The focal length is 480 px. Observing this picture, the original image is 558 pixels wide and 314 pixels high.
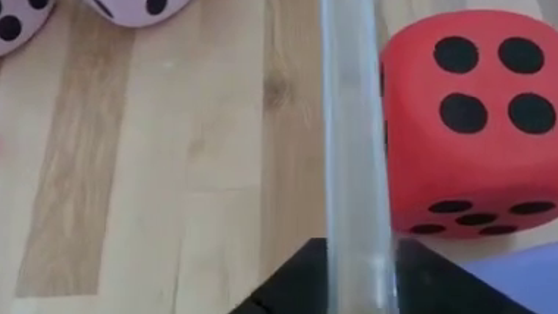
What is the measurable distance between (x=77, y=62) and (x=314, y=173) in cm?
17.8

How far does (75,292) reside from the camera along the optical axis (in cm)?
26.0

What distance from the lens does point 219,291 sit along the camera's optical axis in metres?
0.248

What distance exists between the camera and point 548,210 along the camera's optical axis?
18.2 centimetres

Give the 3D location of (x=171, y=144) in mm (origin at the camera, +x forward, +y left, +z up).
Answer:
(289, 63, 7)

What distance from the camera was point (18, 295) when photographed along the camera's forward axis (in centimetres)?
26.5

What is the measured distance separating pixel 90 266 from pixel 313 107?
0.152 metres

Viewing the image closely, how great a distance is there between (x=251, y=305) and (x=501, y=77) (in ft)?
0.490

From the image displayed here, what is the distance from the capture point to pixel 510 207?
0.181 metres

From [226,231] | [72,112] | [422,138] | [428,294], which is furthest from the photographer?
[72,112]

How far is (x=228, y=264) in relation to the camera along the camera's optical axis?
0.253 metres

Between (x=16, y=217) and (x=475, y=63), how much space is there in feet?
0.847

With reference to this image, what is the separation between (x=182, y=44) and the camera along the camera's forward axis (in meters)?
0.320

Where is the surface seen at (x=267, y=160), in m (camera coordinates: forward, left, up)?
(0.275, 0.006, -0.002)

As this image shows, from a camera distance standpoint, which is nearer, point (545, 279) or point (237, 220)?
point (545, 279)

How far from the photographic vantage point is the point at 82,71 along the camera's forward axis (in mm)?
323

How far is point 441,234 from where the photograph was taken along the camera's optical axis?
0.218m

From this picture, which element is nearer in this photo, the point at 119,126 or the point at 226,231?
the point at 226,231

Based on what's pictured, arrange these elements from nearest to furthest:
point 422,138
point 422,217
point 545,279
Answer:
point 545,279 < point 422,138 < point 422,217

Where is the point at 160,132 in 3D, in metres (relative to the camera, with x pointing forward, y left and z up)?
(0.294, 0.070, 0.014)

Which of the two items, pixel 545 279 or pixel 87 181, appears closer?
pixel 545 279

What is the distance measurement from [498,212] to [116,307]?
19.3cm

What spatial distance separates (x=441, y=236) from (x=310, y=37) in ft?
0.499
